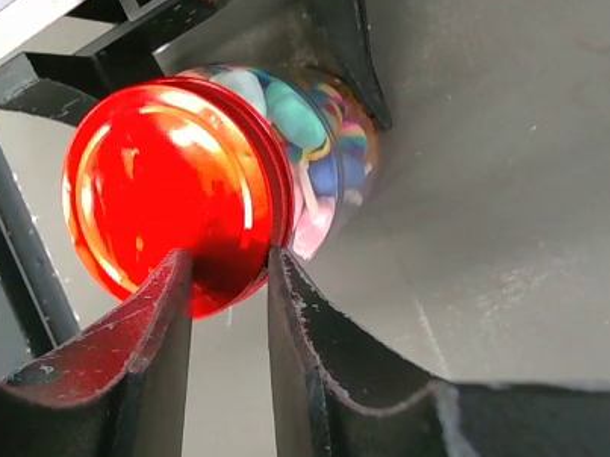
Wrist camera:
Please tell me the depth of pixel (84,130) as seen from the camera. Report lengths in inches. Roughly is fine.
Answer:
6 inches.
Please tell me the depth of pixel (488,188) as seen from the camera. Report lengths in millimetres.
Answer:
253 millimetres.
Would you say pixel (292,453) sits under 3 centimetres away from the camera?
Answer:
No.
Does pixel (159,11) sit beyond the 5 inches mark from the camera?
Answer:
Yes.
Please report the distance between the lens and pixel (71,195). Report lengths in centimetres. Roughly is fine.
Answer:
15 centimetres.
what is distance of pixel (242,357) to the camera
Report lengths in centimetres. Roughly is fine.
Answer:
30 centimetres.
